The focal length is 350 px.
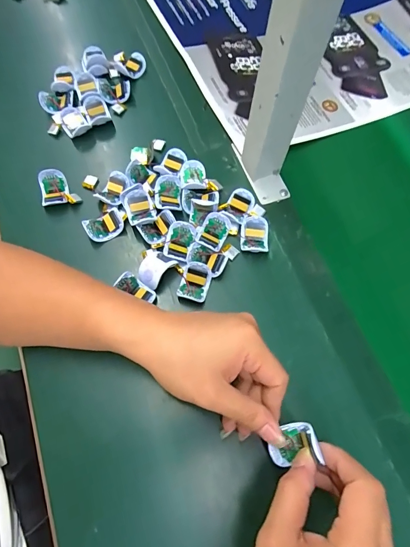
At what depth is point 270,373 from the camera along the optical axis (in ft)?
0.881

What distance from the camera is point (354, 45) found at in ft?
1.788

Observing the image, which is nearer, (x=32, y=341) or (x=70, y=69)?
(x=32, y=341)

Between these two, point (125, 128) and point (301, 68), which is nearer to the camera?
point (301, 68)

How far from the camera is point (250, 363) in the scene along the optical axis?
0.867 feet

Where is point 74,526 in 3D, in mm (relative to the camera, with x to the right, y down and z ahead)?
(-118, 228, 313)

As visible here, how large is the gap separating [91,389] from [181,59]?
1.536ft

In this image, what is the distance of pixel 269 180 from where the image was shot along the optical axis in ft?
1.382

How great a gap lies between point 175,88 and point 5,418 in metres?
0.485

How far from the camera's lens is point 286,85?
295 millimetres

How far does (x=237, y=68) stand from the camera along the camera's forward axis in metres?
0.503

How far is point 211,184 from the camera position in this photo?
41.2 centimetres

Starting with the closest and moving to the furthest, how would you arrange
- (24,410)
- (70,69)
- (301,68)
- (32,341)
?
(301,68) → (32,341) → (24,410) → (70,69)

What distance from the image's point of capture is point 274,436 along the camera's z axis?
0.268 m

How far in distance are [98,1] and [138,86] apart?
20.4cm

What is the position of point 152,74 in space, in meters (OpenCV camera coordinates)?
(-0.074, -0.280, 0.488)

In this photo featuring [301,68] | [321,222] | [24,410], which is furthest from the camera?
[321,222]

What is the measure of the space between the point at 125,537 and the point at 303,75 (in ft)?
1.409

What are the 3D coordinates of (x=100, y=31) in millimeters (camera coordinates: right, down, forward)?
(-166, -386, 553)

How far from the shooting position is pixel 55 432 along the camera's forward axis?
34.6cm

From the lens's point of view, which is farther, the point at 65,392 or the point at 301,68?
the point at 65,392

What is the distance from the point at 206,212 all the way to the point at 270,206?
0.261ft

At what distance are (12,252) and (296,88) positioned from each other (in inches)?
11.57
